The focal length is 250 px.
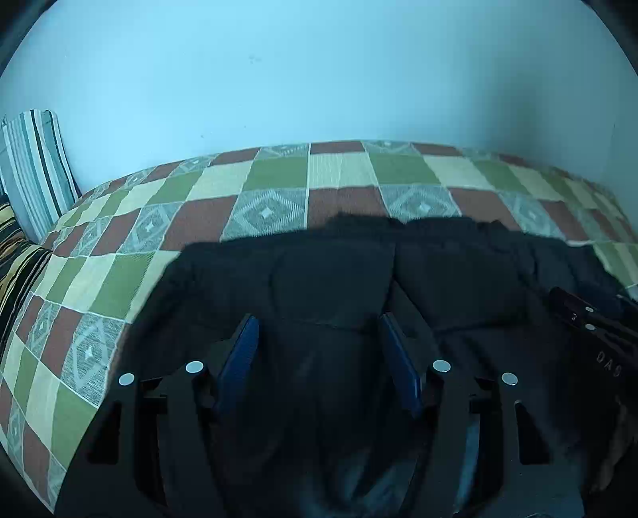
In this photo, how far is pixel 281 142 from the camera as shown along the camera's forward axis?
43.7 centimetres

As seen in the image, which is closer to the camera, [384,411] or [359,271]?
[384,411]

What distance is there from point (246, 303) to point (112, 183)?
639mm

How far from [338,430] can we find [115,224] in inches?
17.96

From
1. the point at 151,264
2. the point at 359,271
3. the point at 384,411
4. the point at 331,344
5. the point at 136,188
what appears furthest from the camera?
the point at 136,188

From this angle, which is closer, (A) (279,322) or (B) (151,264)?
(A) (279,322)

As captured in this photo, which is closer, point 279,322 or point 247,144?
point 279,322

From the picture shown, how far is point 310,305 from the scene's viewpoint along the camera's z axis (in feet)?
0.518

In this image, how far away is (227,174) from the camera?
368 mm

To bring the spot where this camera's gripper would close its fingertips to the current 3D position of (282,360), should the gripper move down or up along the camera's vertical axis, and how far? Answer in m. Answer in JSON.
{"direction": "down", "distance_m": 0.023}

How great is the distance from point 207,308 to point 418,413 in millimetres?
150

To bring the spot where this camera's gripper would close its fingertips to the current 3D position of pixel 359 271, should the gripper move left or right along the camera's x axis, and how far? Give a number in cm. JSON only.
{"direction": "right", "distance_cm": 2.9}

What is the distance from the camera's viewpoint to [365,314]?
0.151 m

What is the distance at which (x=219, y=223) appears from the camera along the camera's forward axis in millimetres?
280

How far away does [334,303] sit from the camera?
0.516 ft

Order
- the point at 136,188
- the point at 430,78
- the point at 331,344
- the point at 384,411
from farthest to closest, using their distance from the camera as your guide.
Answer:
the point at 136,188 → the point at 430,78 → the point at 331,344 → the point at 384,411

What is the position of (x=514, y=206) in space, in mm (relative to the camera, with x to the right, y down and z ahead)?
(271, -76, 254)

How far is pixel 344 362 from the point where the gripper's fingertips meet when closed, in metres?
0.027

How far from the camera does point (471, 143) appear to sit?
0.402m

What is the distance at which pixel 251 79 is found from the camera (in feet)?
1.148

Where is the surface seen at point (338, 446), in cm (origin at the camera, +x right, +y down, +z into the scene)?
(1.1, 9.4, 10.0)

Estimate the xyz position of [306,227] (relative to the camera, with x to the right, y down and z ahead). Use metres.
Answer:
(-0.013, -0.037, 0.259)

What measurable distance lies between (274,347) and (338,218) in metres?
0.158

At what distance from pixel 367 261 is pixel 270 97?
384mm

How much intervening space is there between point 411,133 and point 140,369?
528mm

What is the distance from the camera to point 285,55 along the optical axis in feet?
1.048

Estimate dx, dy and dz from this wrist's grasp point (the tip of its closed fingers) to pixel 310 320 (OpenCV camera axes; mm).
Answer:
(-4, 2, 21)
